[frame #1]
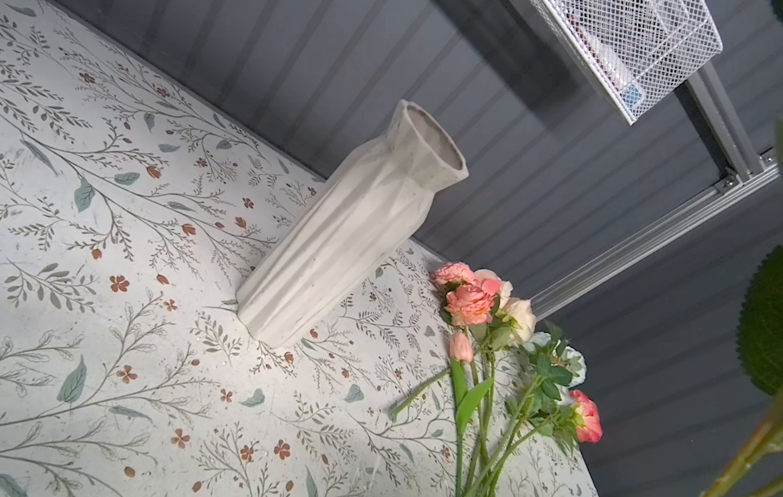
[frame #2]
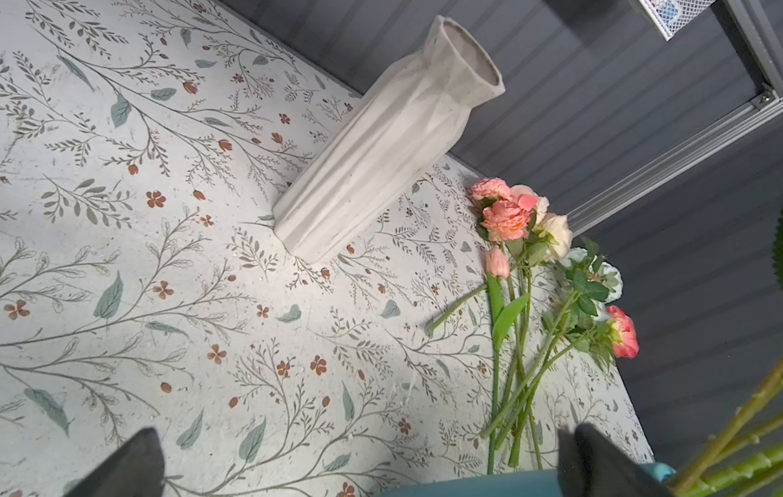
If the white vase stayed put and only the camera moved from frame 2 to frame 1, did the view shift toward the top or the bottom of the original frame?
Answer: the top
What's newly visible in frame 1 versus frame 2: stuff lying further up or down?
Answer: up
